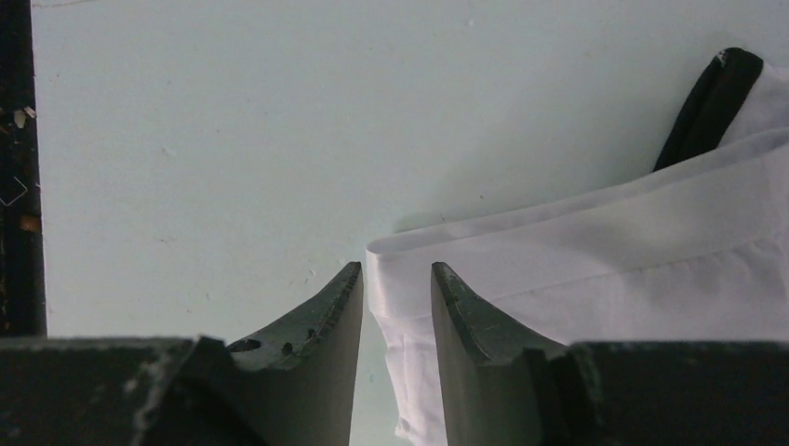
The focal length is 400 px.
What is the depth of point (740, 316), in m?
0.19
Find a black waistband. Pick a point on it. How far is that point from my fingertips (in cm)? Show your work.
Where the fingertips would meet: pixel (396, 271), depth ≈ 14.9 cm
Black waistband: pixel (707, 107), depth ≈ 16.6 cm
Forward = object depth − fingertip depth = 16.6 − 14.9 = 1.7 cm
Right of the fingertips ≈ 13.1 cm
Down from the fingertips ≈ -6.7 cm
Distance = √(forward² + right² + down²) = √(1.7² + 13.1² + (-6.7)²) = 14.8 cm
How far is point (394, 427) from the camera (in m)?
0.20
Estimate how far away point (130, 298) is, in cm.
17.7
